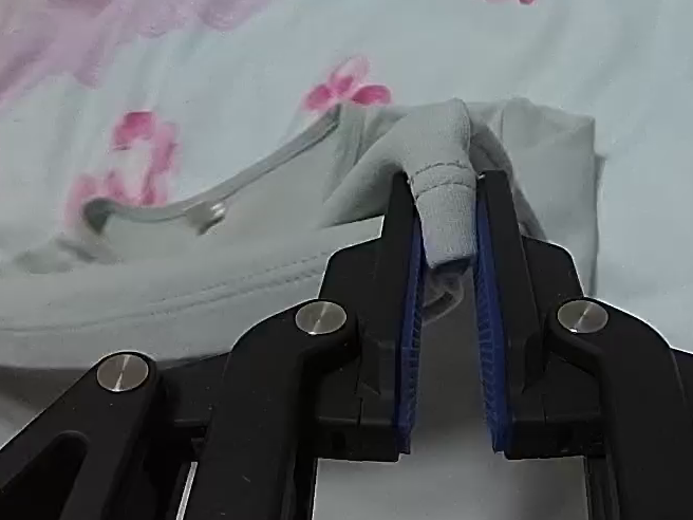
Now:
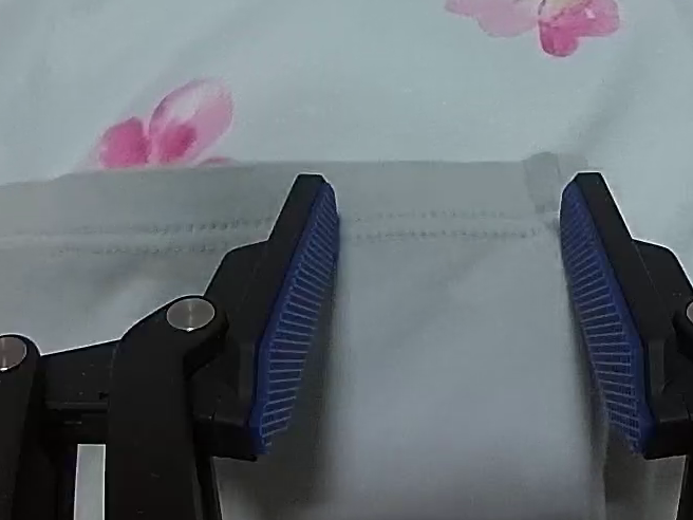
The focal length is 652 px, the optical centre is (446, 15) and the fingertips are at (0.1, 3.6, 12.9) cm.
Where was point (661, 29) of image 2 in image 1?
out of view
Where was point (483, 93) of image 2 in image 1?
[491, 30]
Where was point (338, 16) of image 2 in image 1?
[414, 13]
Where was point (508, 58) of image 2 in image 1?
[502, 12]
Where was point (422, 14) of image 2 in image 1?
[455, 2]
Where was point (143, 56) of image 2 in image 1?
[317, 57]
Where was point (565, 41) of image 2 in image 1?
out of view
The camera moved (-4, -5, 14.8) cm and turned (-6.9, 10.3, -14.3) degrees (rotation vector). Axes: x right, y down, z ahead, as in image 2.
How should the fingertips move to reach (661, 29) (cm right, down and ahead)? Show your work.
In image 1: out of view, so can't triangulate
Estimated depth ≈ 16.8 cm
Right of the camera ≈ 5.8 cm
Down from the camera ≈ 0.4 cm
Offset = (right, down, depth) − fingertips = (5.8, 0.4, 16.8) − (0.1, 3.6, 12.9) = (5.7, -3.2, 3.9) cm
Between the fingers? no
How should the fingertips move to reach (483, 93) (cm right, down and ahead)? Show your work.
In image 1: (491, 30)
Lens distortion: small
Corrected for the turn = (491, 30) rotated by (6.9, -10.3, 14.3) degrees = (379, -52)
Parallax in y = -52 − 93 = -145 px
Pixels from centre = -52 − 15 = -67 px
Depth = (focal length × move down − pixels from centre × move ahead) ÷ parallax = (652 × (-5) − (-67) × 14.8) ÷ (-145) = (-3260 − (-991.6)) ÷ (-145) = -2268.4 ÷ (-145) = 15.6 cm
Right of the camera = (x − centre x) × depth ÷ focal length = (483 − 446) × 15.6 ÷ 652 = 0.9 cm
Down from the camera = (y − centre y) × depth ÷ focal length = (93 − 15) × 15.6 ÷ 652 = 1.9 cm
Offset = (right, down, depth) − fingertips = (0.9, 1.9, 15.6) − (0.1, 3.6, 12.9) = (0.8, -1.7, 2.7) cm
Between the fingers? no
